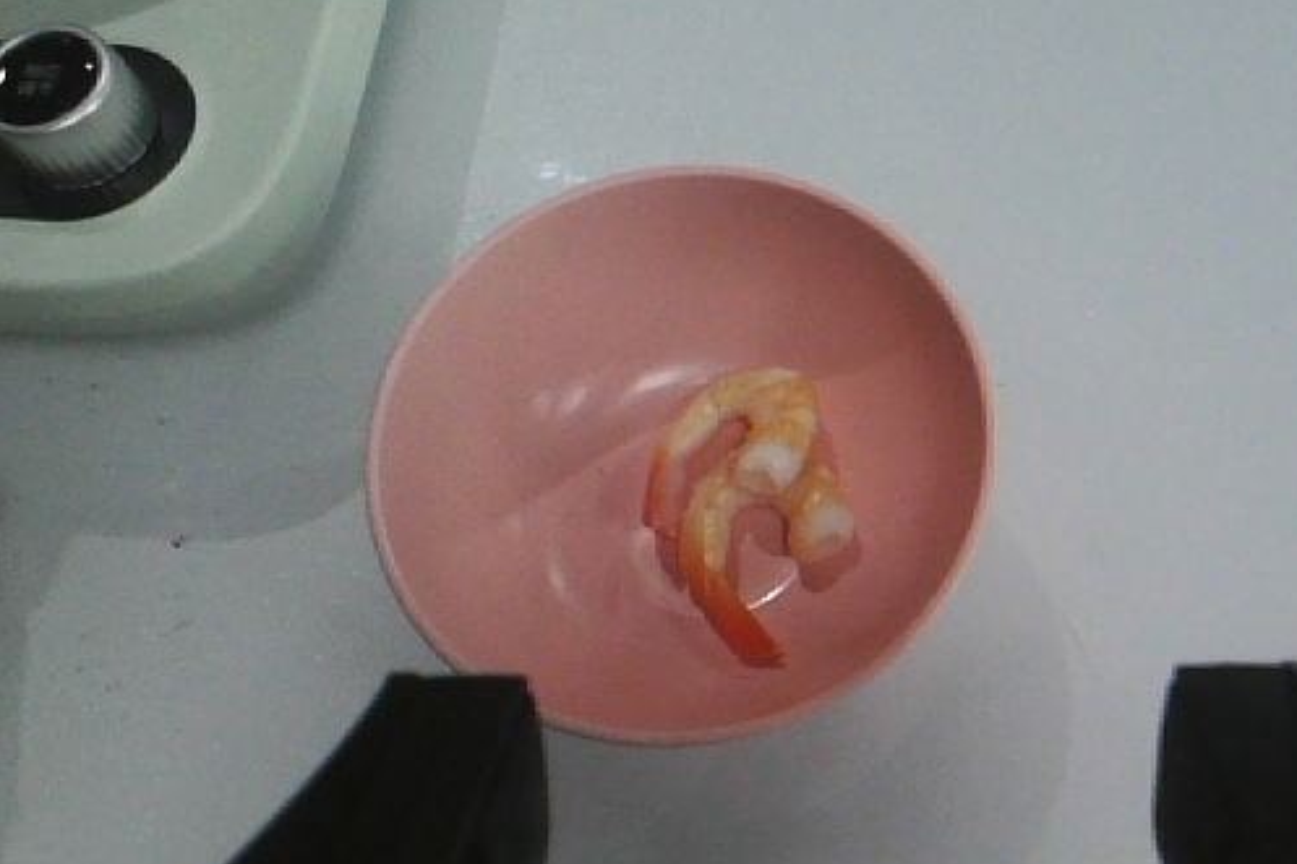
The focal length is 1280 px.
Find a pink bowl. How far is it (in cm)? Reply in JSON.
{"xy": [538, 374], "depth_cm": 31.8}
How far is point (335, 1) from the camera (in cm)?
33.3
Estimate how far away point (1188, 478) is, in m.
0.338
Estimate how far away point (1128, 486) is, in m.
0.337
